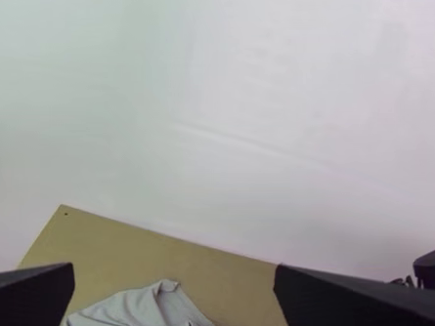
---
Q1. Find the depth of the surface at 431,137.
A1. 58.0 cm

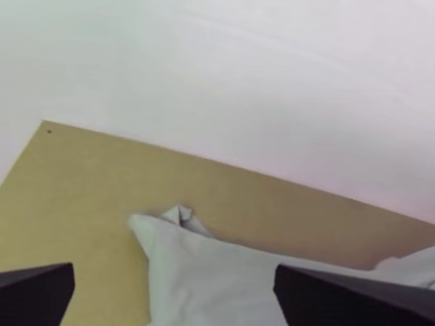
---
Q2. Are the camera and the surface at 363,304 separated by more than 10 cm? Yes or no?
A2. no

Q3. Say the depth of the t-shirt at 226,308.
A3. 38.8 cm

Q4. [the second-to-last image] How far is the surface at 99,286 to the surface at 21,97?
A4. 38.6 cm

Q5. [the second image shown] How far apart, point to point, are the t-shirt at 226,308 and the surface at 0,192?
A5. 34.7 cm

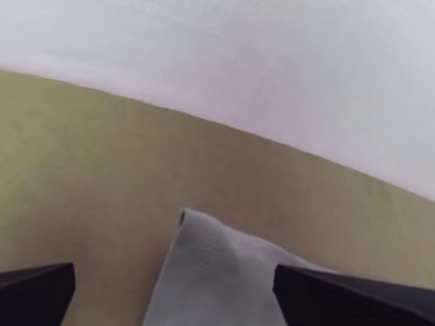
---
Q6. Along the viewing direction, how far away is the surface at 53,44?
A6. 16.1 cm

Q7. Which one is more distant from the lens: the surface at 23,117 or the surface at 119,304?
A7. the surface at 23,117

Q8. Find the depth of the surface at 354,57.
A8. 19.8 cm

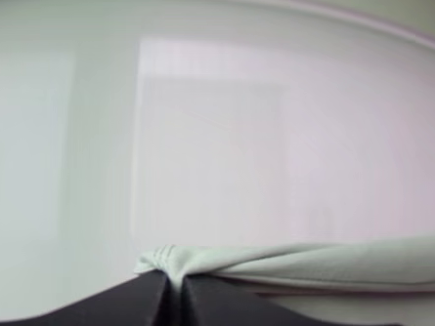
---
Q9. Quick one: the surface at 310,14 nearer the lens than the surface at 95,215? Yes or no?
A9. no

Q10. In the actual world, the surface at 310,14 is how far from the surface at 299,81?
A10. 21.1 cm

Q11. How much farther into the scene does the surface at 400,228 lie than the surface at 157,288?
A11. 55.9 cm

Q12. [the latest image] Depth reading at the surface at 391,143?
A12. 68.8 cm

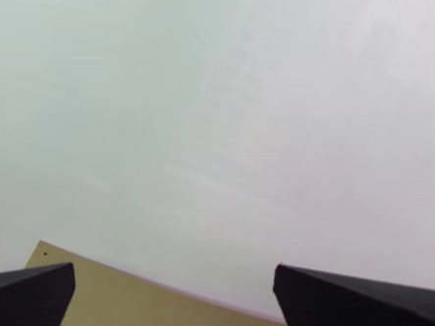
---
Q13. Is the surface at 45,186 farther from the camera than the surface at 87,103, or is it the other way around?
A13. the surface at 45,186

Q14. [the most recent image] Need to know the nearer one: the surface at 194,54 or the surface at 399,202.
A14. the surface at 194,54

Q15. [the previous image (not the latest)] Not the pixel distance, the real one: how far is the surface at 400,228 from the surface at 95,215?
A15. 61.0 cm

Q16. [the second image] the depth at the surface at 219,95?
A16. 50.9 cm

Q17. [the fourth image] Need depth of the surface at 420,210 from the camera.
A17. 65.9 cm

